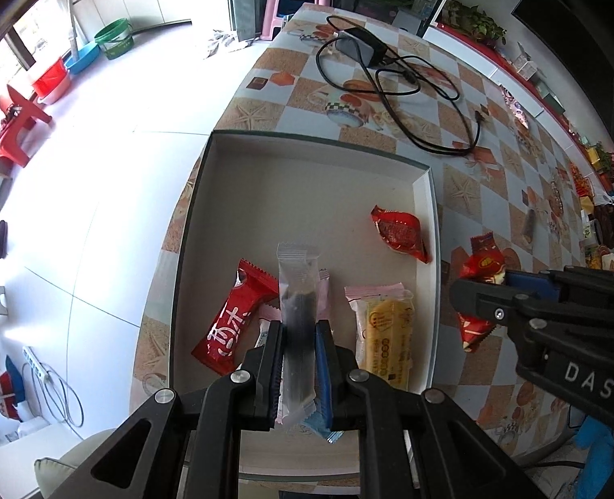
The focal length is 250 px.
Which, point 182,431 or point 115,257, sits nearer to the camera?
point 182,431

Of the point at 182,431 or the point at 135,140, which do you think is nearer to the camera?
the point at 182,431

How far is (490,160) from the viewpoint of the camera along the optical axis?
0.282m

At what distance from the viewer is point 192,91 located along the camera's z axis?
0.912m

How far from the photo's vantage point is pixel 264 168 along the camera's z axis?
22.2 centimetres

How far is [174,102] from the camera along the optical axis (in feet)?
2.920

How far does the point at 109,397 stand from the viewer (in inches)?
22.89

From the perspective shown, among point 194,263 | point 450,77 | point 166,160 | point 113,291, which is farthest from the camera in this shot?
point 166,160

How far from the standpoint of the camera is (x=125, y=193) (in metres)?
0.767

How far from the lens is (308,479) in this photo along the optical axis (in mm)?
138

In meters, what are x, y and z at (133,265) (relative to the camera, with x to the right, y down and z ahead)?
(-0.599, 0.046, 0.711)

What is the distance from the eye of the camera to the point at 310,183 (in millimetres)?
226

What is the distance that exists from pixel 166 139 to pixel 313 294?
3.424 feet

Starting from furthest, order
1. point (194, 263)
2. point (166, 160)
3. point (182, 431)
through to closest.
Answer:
point (166, 160)
point (194, 263)
point (182, 431)

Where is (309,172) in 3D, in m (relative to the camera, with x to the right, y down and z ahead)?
(0.003, -0.073, 0.228)

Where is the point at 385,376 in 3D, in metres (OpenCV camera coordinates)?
(0.060, 0.095, 0.166)

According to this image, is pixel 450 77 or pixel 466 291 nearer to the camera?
pixel 466 291

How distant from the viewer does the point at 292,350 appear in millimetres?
113

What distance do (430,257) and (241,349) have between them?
0.178 metres

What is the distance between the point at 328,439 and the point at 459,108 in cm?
47.0

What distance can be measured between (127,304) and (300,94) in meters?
0.821

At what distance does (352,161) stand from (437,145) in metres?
0.140

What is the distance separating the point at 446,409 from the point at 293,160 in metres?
0.225
